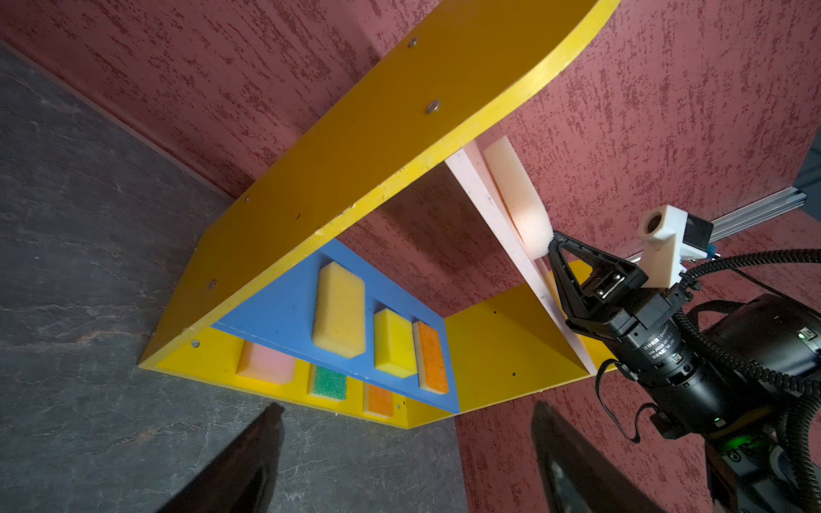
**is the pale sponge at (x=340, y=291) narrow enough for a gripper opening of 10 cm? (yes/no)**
yes

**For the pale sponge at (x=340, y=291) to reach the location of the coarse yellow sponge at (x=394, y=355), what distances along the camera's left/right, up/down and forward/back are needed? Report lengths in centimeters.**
right 7.4 / down 9.3 / forward 3.2

